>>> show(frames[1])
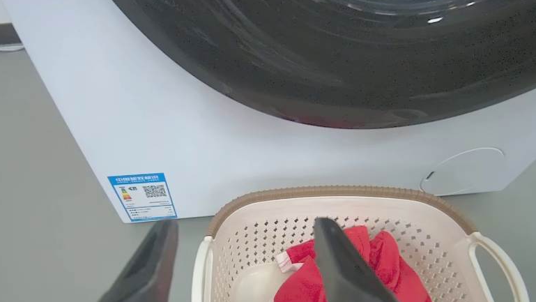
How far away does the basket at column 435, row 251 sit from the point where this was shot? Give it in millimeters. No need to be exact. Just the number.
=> 400
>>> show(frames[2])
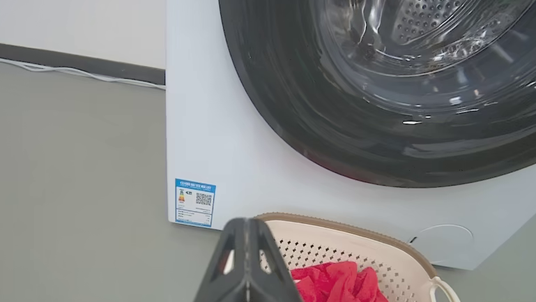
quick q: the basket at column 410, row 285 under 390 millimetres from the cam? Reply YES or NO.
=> NO
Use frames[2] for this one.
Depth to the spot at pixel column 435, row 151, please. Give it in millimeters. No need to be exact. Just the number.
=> 462
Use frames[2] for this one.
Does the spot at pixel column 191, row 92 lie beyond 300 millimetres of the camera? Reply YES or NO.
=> YES
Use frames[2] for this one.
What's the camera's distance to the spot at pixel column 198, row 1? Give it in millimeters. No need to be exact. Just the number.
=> 396
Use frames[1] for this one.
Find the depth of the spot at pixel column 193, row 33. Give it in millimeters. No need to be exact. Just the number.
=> 264
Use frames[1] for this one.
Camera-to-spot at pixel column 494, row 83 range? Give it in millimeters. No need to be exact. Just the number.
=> 320
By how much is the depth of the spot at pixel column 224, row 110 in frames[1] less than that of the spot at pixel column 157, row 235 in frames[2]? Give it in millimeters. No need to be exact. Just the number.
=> 272
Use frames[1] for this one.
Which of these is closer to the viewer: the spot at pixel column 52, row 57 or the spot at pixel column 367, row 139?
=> spot at pixel column 52, row 57
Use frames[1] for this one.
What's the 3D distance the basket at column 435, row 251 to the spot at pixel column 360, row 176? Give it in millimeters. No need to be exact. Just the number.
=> 132
